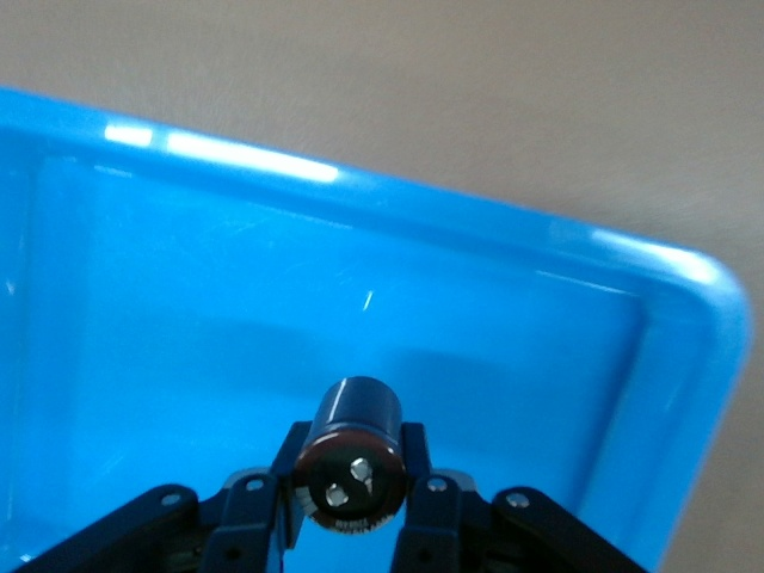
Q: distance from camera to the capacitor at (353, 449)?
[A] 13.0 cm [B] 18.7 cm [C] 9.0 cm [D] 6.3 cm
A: [A]
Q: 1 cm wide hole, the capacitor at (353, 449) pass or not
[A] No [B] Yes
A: [A]
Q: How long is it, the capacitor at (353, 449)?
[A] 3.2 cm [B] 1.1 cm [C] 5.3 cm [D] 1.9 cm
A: [C]
